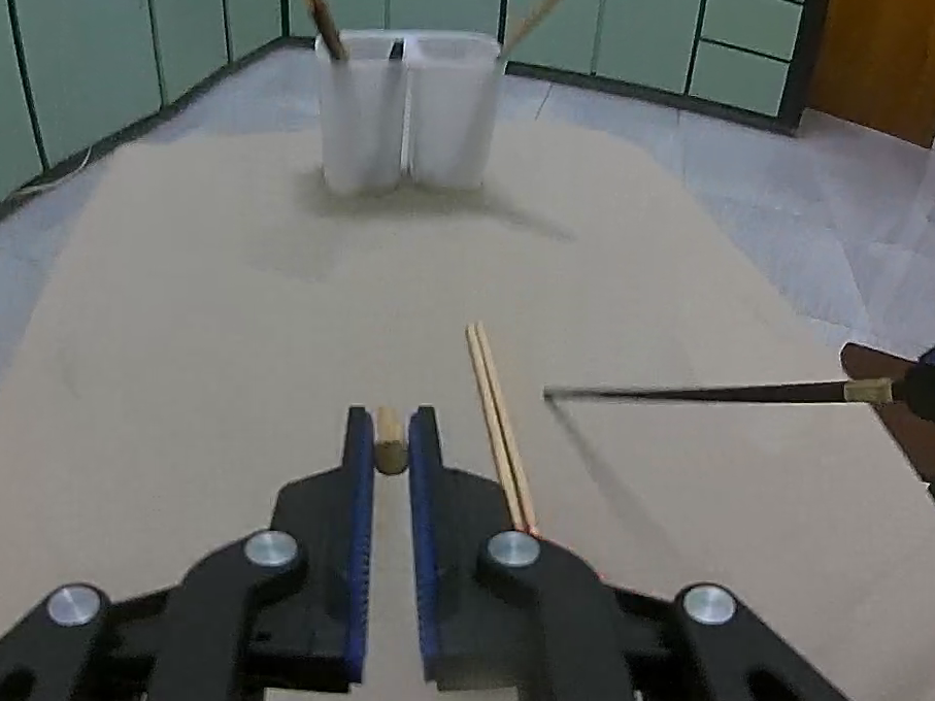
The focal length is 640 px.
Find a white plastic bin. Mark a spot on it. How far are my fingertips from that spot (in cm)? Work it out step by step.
Where the fingertips would meet: at (388, 441), depth ≈ 13.1 cm
White plastic bin: at (365, 94), depth ≈ 47.5 cm
Ahead = object depth − fingertip depth = 47.5 − 13.1 = 34.4 cm
Right of the fingertips ≈ -1.9 cm
Down from the fingertips ≈ -17.4 cm
Total distance = √(ahead² + right² + down²) = √(34.4² + (-1.9)² + (-17.4)²) = 38.6 cm
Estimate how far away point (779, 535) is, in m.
0.271
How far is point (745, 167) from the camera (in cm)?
178.9
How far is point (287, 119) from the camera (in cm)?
194.2
